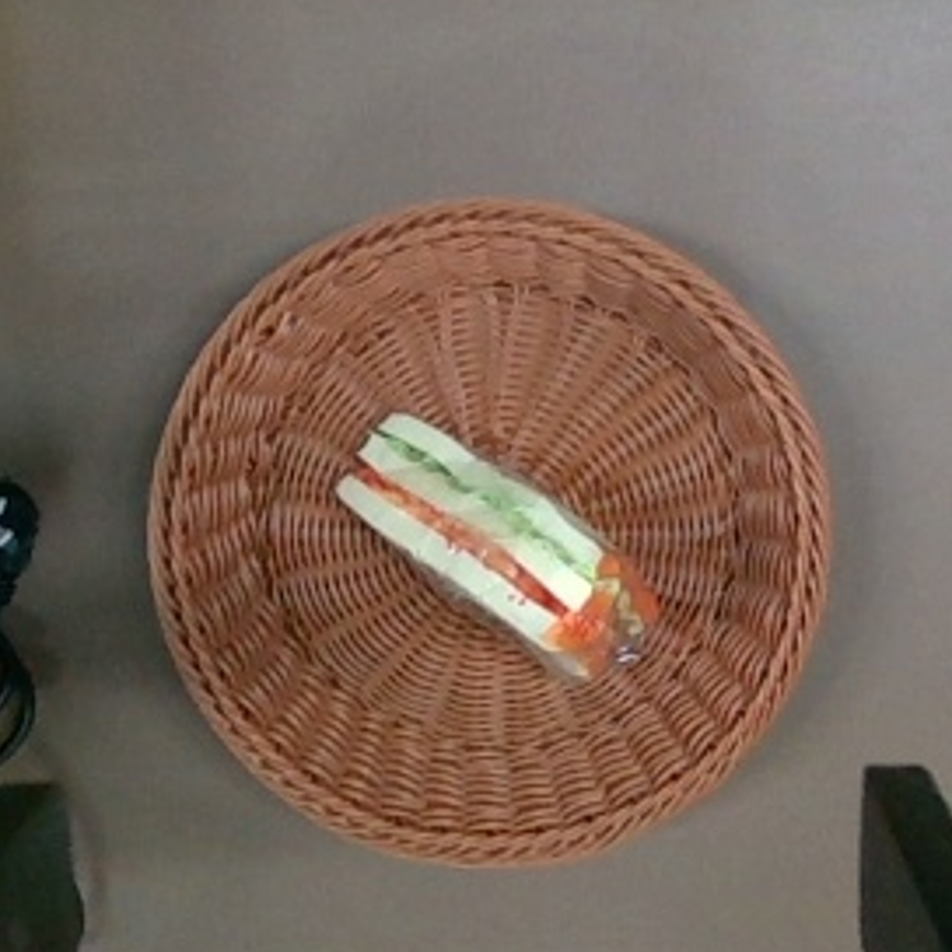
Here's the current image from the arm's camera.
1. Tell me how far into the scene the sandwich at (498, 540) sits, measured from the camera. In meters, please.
0.540 meters
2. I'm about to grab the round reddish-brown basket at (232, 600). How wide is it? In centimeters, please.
29.3 centimeters
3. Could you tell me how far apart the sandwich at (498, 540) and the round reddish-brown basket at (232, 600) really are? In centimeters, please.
14.7 centimeters
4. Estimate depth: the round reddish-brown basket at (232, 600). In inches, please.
23.9 inches
